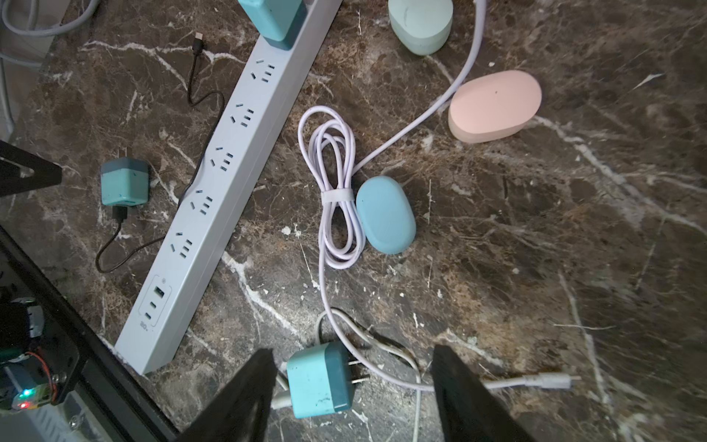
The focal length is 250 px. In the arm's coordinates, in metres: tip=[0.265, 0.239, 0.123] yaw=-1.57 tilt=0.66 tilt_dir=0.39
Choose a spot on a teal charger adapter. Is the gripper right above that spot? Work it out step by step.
Teal charger adapter: pixel (317, 367)
Going straight down, the gripper lands at: (393, 306)
Gap right in the image ≈ -0.053 m
Gap up in the image ≈ -0.039 m
Image right, in the arm's axes = (cos(yaw), sin(yaw)) = (cos(-1.57), sin(-1.57)) = (0.001, -1.000)
Image up, in the arm's axes = (-sin(yaw), cos(yaw)) = (1.000, 0.001)
Move = gap right × image right + gap up × image up = -0.053 × (0.001, -1.000) + (-0.039) × (1.000, 0.001) = (-0.039, 0.053) m
Target = tip + move = (0.265, 0.239) + (-0.039, 0.053) = (0.226, 0.292) m
Distance to move = √((-0.039)² + 0.053²) = 0.066 m
Lined up (within 0.02 m)? 0.066 ≥ 0.02, so no
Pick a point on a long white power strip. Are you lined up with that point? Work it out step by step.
Long white power strip: pixel (276, 69)
Going straight down, the gripper lands at: (393, 306)
Gap right in the image ≈ -0.097 m
Gap up in the image ≈ 0.192 m
Image right, in the arm's axes = (cos(yaw), sin(yaw)) = (cos(-1.57), sin(-1.57)) = (0.001, -1.000)
Image up, in the arm's axes = (-sin(yaw), cos(yaw)) = (1.000, 0.001)
Move = gap right × image right + gap up × image up = -0.097 × (0.001, -1.000) + 0.192 × (1.000, 0.001) = (0.192, 0.097) m
Target = tip + move = (0.265, 0.239) + (0.192, 0.097) = (0.457, 0.336) m
Distance to move = √(0.192² + 0.097²) = 0.215 m
Lined up (within 0.02 m)? 0.215 ≥ 0.02, so no
